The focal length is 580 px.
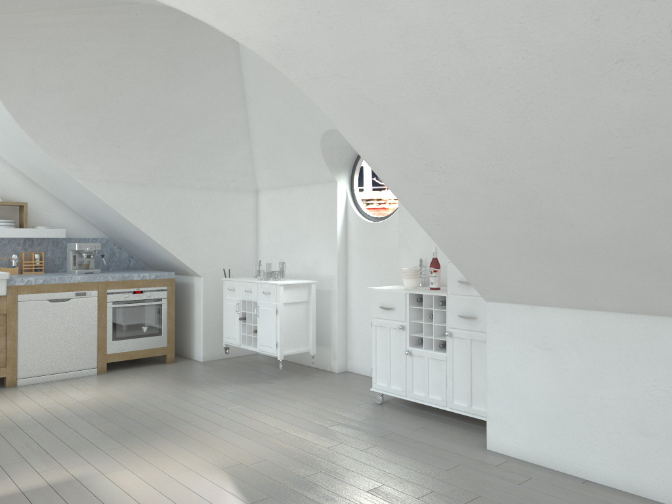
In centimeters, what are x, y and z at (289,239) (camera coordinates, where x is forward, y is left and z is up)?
(629, 51, -6)

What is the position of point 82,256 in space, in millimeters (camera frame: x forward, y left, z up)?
(6108, 2663, -235)

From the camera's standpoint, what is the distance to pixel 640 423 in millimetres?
2914

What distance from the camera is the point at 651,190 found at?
85.8 inches

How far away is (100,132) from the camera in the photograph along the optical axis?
17.1ft

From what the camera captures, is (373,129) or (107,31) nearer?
(373,129)

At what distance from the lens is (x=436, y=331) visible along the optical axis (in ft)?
13.8

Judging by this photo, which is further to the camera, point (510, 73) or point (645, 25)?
point (510, 73)

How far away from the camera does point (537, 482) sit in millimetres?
3078

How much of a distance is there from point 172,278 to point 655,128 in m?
5.15

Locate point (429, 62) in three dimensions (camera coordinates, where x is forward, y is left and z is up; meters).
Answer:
(2.16, -0.35, 0.64)

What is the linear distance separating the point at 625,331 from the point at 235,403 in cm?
293

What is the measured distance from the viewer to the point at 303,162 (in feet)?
18.9

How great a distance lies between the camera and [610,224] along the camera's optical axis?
2.45 m

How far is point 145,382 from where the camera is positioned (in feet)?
17.4

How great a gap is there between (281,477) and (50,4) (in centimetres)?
316

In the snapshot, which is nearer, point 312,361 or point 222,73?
point 222,73

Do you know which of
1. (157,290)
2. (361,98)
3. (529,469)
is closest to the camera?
(361,98)

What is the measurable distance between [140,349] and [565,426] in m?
4.26

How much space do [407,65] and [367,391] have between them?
340cm

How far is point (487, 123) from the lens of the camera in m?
2.28

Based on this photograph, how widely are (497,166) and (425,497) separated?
5.50 ft

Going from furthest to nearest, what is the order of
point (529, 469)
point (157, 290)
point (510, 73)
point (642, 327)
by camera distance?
point (157, 290) → point (529, 469) → point (642, 327) → point (510, 73)
